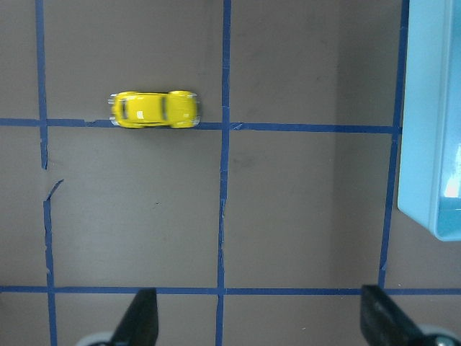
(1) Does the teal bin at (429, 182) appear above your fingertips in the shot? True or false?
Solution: True.
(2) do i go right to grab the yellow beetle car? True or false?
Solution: False
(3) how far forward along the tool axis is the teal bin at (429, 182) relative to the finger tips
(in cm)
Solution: Roughly 24.6 cm.
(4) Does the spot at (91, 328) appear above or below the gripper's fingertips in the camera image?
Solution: The spot at (91, 328) appears below the gripper's fingertips in the camera image.
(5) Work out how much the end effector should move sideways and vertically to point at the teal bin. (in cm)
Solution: Correction is 22.5 cm to the right and 2.0 cm up.
